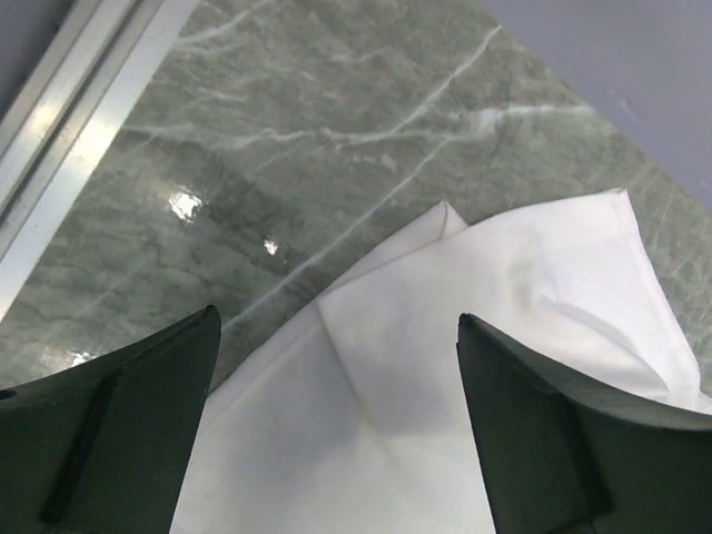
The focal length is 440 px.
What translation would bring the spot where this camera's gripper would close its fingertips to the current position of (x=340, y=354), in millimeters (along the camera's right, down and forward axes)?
(0, 22, 56)

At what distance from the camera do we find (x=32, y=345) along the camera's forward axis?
0.171 m

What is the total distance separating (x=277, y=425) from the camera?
0.659 ft

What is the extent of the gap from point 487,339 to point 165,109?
0.152 metres

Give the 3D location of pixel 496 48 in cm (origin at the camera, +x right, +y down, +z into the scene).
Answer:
(7.0, -10.8, 21.1)

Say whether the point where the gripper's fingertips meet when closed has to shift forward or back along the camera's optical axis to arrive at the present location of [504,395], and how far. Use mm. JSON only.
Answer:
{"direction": "back", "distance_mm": 46}

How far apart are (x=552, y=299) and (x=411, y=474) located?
0.390ft

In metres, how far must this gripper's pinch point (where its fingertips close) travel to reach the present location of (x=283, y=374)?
0.064

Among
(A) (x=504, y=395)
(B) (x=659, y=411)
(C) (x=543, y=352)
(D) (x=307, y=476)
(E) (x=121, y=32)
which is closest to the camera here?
(B) (x=659, y=411)

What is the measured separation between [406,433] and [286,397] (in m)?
0.065

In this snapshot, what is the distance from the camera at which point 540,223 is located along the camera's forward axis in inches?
8.92

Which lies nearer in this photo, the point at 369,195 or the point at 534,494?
the point at 534,494

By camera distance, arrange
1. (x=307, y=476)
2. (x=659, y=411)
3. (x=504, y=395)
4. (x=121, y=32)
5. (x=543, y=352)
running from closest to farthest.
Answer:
(x=659, y=411), (x=504, y=395), (x=121, y=32), (x=307, y=476), (x=543, y=352)

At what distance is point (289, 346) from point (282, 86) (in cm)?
11.4

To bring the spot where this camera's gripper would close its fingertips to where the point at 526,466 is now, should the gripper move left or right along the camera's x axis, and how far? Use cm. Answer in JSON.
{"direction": "right", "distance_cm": 4.2}

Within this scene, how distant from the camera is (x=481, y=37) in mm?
208

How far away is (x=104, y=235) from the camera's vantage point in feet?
0.570

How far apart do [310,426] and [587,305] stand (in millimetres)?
164

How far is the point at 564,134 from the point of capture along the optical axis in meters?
0.226

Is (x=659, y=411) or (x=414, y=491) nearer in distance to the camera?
(x=659, y=411)

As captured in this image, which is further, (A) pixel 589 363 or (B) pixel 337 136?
(A) pixel 589 363

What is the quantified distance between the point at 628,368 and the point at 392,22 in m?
0.231

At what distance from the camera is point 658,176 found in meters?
0.246

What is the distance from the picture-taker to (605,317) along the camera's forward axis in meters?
0.246

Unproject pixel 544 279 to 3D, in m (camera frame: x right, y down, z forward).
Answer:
(0.102, 0.005, 0.232)

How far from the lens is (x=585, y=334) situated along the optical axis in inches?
9.57

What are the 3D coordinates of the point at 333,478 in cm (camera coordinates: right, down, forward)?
(-1.0, 10.2, 21.1)
